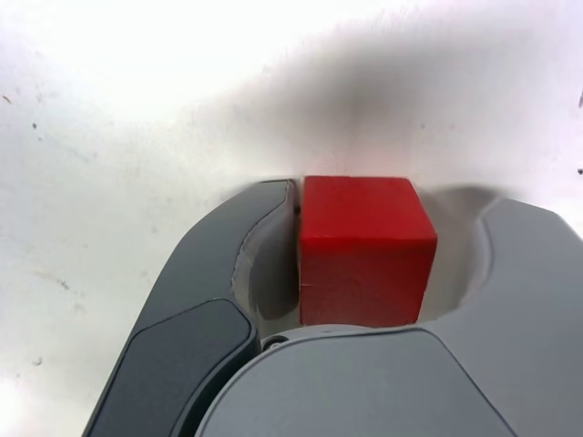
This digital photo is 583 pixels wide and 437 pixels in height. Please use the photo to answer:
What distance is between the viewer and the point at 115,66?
0.118 meters

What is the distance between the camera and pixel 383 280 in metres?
0.109

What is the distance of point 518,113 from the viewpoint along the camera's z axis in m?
0.119

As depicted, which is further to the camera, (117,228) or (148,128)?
(117,228)

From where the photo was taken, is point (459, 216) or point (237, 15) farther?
point (459, 216)

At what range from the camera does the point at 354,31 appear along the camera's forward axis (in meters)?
0.108

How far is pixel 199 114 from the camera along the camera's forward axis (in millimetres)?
125

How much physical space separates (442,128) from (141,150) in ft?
0.360

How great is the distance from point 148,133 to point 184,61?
1.18 inches

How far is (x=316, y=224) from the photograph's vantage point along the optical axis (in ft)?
0.352

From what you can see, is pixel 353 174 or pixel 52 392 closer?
pixel 353 174

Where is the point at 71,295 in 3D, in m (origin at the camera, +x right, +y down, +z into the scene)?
(-0.110, 0.039, 0.179)

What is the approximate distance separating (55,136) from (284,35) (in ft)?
0.304

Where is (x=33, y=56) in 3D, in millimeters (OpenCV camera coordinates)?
(-85, -54, 117)

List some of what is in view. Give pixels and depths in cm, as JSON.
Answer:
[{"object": "red cube", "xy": [364, 247], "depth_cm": 10.3}]

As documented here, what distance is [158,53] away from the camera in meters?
0.115

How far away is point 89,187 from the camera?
14.3 cm
